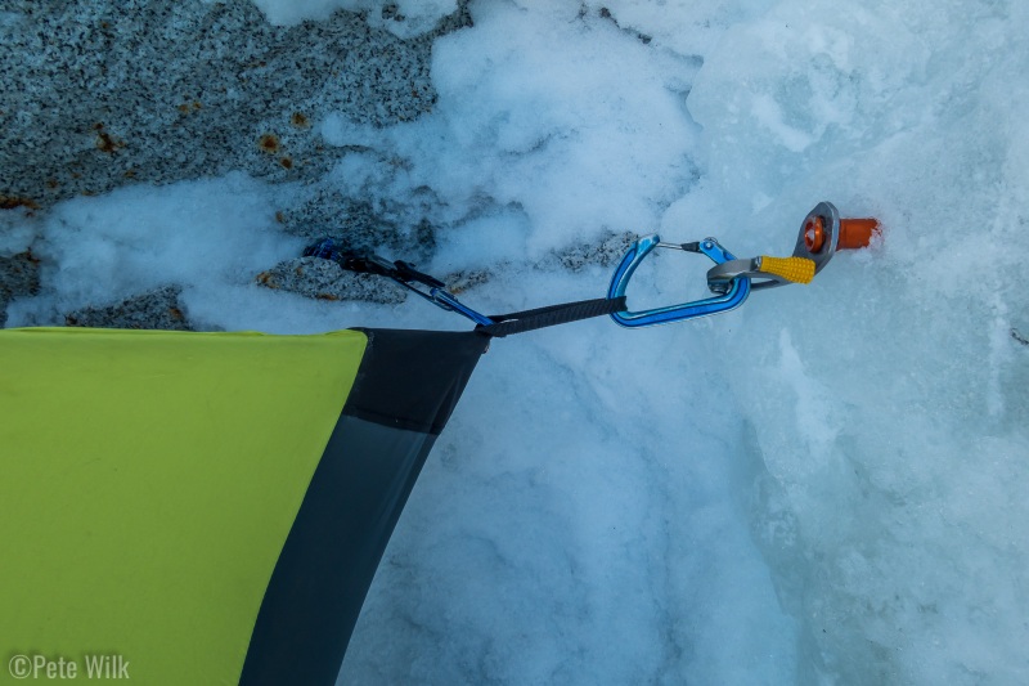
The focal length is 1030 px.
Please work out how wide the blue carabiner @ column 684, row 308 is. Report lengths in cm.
A grasp on the blue carabiner @ column 684, row 308 requires a jaw opening of about 5.3 centimetres.
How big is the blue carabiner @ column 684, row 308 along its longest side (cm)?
The true length of the blue carabiner @ column 684, row 308, not its pixel size, is 9.7 centimetres.
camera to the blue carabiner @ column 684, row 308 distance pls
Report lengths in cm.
The z-distance from the camera to the blue carabiner @ column 684, row 308 is 69.7 centimetres.
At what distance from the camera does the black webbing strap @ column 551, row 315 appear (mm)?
From where the picture was taken, the black webbing strap @ column 551, row 315 is about 696 millimetres away.
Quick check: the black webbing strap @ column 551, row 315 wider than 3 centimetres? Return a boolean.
False
